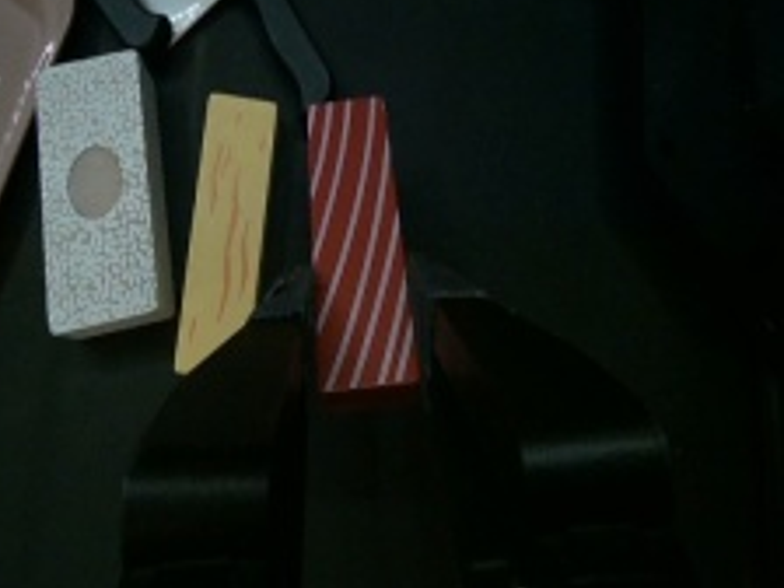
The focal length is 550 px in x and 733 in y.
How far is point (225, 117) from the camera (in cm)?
18.1
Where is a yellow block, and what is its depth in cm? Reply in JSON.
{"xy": [239, 145], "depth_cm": 18.0}
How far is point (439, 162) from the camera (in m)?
0.191
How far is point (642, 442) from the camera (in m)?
0.073
